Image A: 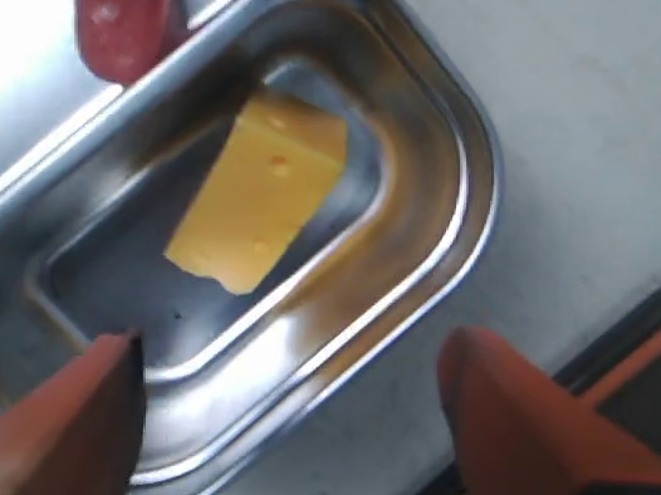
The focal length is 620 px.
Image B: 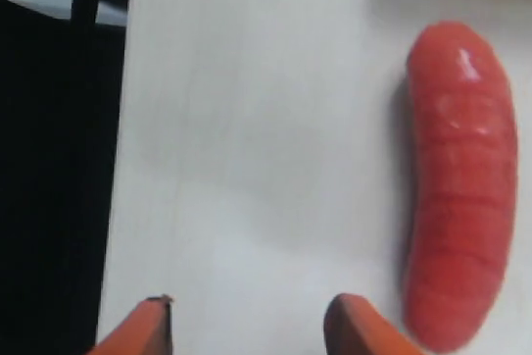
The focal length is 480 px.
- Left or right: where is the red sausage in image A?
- left
